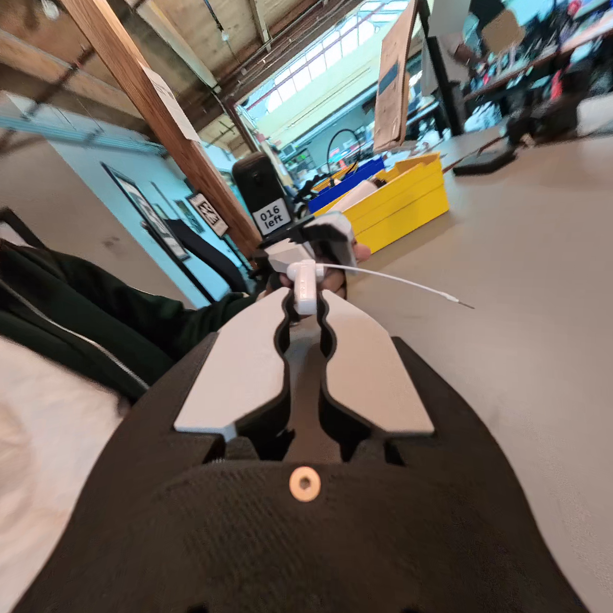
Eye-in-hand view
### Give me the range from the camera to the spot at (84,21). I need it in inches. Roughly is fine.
55

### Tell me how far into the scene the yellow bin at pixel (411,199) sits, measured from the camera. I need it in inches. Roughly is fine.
18

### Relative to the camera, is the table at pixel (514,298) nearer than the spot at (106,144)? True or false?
true

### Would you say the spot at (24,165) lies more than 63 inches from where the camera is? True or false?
true

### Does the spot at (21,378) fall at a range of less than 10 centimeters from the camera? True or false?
false

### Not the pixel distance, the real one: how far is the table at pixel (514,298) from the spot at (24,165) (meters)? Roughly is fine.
4.95

